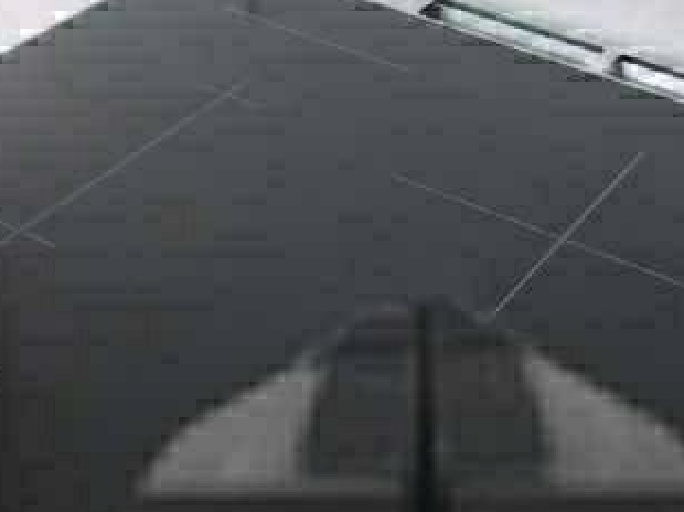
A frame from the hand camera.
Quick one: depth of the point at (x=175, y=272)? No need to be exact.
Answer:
73 centimeters
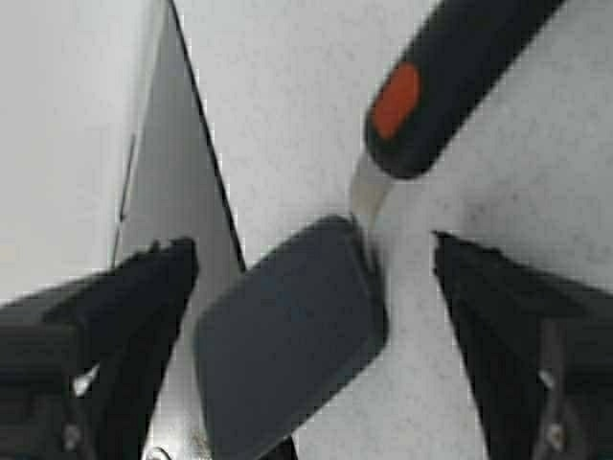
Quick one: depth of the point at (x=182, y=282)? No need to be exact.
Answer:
12 centimeters
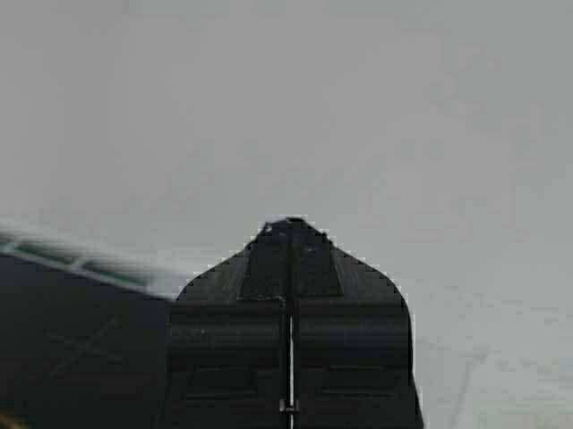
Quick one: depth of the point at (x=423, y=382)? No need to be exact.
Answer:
62 centimeters
